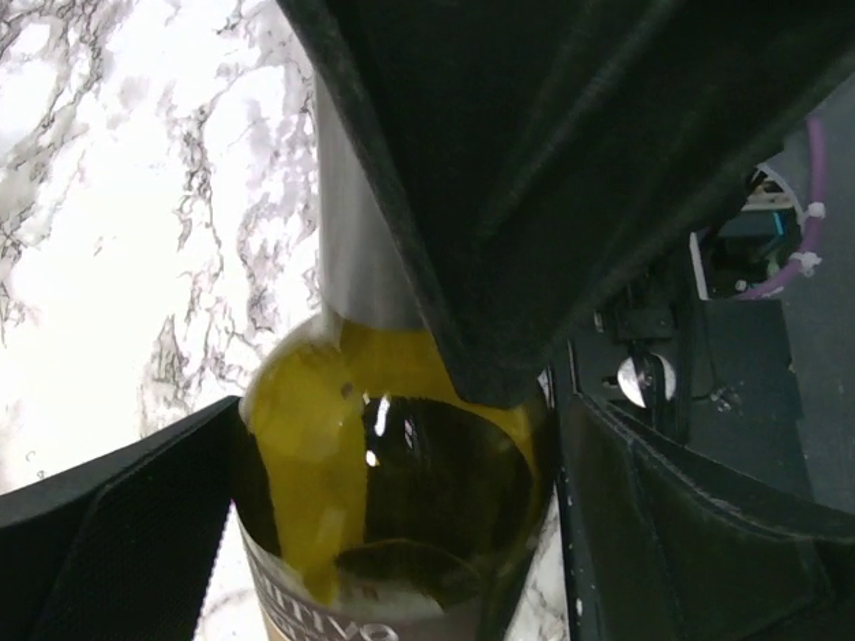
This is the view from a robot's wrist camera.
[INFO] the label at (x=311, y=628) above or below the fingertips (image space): Below.
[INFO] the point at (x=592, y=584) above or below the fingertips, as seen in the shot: Below.
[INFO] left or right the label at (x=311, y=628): Left.
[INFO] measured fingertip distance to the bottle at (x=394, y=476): 41 mm.
